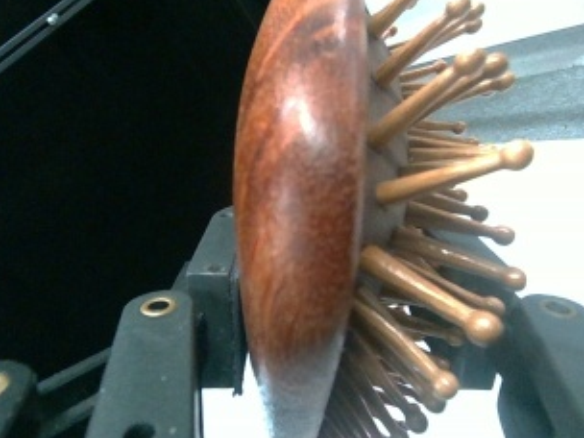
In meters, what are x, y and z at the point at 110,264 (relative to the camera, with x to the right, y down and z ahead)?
(-0.534, 0.133, 1.225)

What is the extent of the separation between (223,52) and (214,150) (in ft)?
1.018

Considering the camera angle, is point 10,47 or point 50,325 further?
point 50,325

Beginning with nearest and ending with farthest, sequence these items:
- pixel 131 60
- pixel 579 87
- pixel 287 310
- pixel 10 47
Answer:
1. pixel 287 310
2. pixel 10 47
3. pixel 131 60
4. pixel 579 87

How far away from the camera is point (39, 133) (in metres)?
1.030

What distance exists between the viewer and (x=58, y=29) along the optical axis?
0.999 metres

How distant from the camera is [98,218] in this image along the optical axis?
3.869 feet

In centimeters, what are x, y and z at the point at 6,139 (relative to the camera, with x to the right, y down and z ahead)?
(-68.0, -19.0, 98.7)

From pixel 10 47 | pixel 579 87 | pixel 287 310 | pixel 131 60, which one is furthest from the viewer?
pixel 579 87

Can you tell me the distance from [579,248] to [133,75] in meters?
1.138

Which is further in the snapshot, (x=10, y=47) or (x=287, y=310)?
(x=10, y=47)

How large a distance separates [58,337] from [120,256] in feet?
0.892

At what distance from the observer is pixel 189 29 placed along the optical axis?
1245 millimetres

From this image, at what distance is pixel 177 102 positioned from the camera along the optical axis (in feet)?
4.151

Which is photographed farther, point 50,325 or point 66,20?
point 50,325

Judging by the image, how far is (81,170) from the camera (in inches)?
44.14

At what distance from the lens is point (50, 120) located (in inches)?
40.91

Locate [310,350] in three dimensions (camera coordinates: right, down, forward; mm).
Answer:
(3, 19, 61)

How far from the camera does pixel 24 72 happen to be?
96.8cm

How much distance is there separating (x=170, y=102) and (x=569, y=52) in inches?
50.87

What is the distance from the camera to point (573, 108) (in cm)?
120.3

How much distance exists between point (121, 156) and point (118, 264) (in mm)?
319

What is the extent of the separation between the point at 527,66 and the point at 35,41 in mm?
1488
